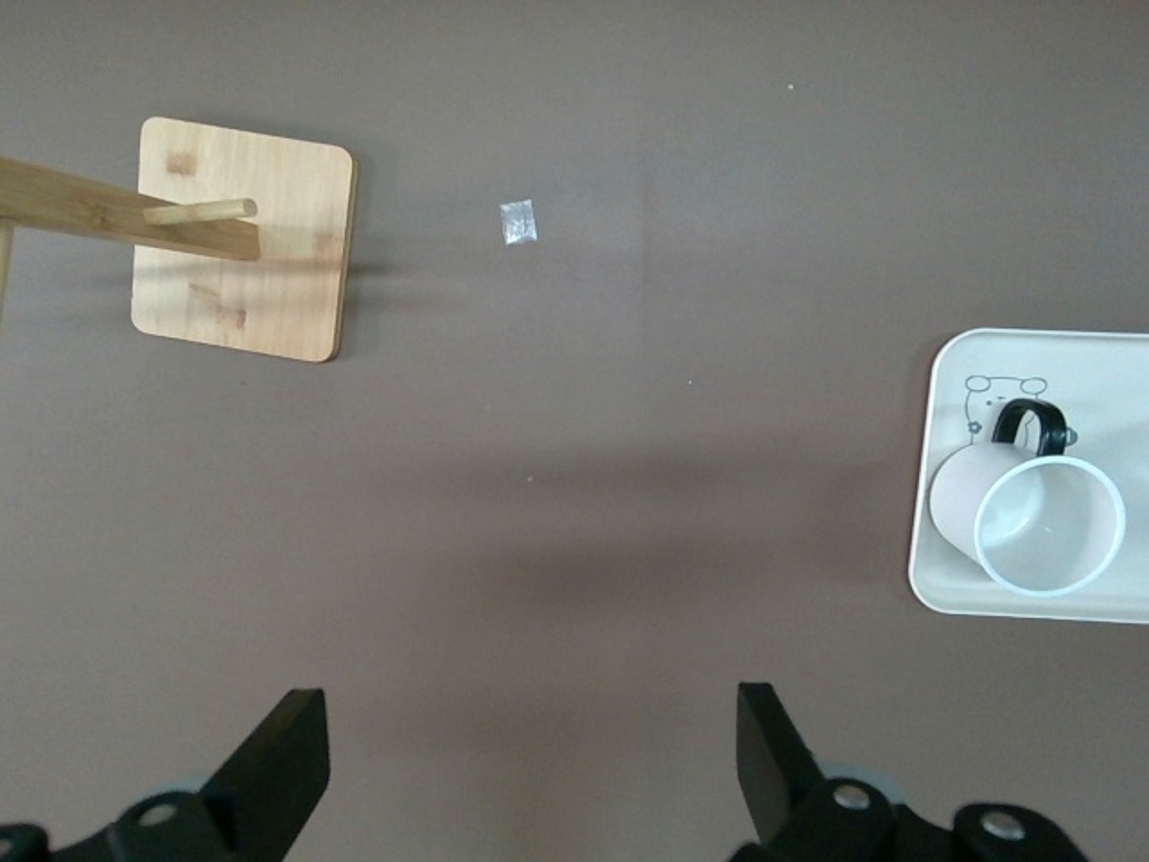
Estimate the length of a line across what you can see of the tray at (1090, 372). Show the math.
Real size ~ 22.1 cm
Edges: (1027, 616), (1039, 331)
Size in pixels = sqrt((1039 - 1027)**2 + (616 - 331)**2) = 285 px
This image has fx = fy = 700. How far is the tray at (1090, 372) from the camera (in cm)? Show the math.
Depth = focal length * real size / size in pixels = 700 * 22.1 / 285 = 54.3 cm
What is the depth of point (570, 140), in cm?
50.5
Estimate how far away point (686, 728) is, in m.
0.573
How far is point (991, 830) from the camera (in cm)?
9.4
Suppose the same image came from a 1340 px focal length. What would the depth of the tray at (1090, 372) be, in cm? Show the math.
Depth = focal length * real size / size in pixels = 1340 * 22.1 / 285 = 103.9 cm
